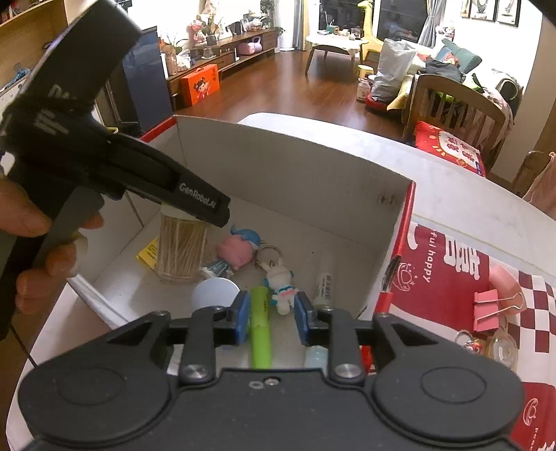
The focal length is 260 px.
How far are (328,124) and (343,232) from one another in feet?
0.934

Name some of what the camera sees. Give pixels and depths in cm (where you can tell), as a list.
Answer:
- pink doll (236, 252): 25.5 cm
- box (295, 180): 26.9 cm
- white tube (325, 284): 24.0 cm
- small astronaut keychain (281, 283): 24.4 cm
- white disc (215, 293): 18.1 cm
- jar (181, 250)

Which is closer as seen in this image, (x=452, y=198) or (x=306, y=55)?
(x=452, y=198)

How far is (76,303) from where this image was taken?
234mm

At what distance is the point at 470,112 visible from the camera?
1139mm

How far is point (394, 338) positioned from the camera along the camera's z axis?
2.74 inches

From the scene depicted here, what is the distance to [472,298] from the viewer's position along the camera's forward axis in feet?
0.778

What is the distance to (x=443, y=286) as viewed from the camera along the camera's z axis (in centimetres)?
25.1

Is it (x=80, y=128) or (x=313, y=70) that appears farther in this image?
(x=313, y=70)

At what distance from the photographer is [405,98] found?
153.1 centimetres

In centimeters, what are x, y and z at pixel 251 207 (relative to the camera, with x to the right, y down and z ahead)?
(-2.7, -3.8, 32.5)

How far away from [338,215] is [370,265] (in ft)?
0.215

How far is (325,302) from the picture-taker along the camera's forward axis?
22.9 centimetres

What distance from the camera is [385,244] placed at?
26.1cm

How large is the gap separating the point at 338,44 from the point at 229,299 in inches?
132.25

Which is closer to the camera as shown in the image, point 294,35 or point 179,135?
point 179,135

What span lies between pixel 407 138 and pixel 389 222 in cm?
105.3

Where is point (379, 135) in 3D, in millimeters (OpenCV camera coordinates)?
(855, -817, 1841)
